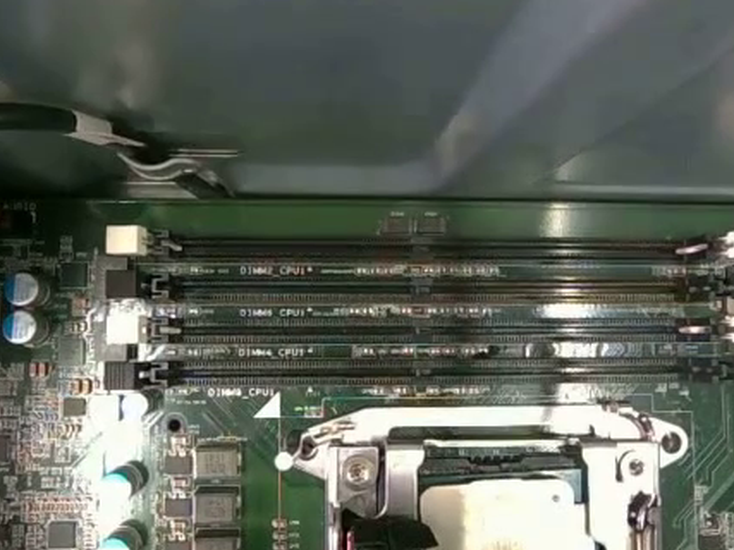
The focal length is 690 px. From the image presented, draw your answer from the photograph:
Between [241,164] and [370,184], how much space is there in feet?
0.107

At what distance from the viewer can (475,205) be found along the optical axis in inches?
6.96

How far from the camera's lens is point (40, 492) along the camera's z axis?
0.160 meters

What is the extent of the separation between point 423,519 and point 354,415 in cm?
3.0

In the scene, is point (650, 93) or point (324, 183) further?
point (324, 183)

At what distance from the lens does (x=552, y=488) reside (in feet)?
0.542

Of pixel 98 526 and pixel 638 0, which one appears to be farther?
pixel 98 526

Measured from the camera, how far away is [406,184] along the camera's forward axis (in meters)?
0.172

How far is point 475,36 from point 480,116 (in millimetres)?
30

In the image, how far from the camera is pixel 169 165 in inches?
5.79

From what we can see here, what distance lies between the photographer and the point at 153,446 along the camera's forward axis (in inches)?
6.44

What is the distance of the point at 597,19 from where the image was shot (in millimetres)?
86

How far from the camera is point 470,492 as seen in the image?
163 mm

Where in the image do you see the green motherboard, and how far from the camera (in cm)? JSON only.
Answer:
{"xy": [227, 435], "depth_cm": 16.6}

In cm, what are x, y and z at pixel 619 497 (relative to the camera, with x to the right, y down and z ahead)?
(6.2, 5.5, 16.8)

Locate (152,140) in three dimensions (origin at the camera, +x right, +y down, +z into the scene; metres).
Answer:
(-0.045, -0.028, 0.142)

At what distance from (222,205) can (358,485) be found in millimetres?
76

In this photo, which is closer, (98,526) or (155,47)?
(155,47)
